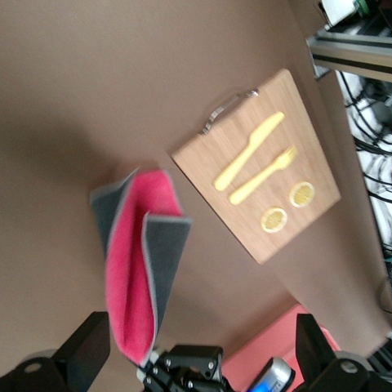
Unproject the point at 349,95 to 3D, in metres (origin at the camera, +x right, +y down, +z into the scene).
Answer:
(0.280, -0.185, 0.555)

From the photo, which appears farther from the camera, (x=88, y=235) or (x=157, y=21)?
(x=88, y=235)

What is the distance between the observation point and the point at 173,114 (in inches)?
18.69

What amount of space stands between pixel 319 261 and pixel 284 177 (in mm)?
287

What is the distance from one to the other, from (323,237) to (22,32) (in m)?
0.638

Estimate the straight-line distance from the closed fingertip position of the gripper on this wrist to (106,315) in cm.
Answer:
4.8

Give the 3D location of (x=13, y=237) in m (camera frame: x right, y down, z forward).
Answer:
(-0.267, 0.062, 0.487)

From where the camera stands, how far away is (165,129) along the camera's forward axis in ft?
1.574

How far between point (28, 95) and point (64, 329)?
394 millimetres

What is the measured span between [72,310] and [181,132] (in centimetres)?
36.1

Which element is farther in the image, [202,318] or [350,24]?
[202,318]

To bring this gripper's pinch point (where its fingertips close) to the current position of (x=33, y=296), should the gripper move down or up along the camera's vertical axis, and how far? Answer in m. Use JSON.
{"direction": "down", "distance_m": 0.101}

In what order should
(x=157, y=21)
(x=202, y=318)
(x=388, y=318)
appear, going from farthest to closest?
(x=388, y=318) > (x=202, y=318) > (x=157, y=21)

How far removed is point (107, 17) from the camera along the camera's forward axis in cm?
40.7

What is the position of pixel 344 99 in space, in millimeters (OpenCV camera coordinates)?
(272, -177, 555)

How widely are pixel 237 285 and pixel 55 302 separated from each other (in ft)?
1.113

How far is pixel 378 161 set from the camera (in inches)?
25.88

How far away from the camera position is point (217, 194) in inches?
20.64

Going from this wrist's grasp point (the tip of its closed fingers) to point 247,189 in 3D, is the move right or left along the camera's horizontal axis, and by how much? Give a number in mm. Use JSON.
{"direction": "right", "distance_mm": 84}

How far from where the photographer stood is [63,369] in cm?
11.5

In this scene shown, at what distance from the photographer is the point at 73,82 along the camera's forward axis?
0.424 metres

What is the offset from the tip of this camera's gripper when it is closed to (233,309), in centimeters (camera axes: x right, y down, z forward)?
(7.8, 18.4, 52.2)

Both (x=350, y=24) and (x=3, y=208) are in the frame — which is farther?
(x=350, y=24)

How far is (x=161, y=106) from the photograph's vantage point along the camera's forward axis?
46.5 cm

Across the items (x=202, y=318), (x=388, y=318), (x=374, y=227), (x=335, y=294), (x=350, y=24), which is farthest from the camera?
(x=388, y=318)

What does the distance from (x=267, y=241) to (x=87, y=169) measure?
1.161 ft

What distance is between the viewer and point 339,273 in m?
0.784
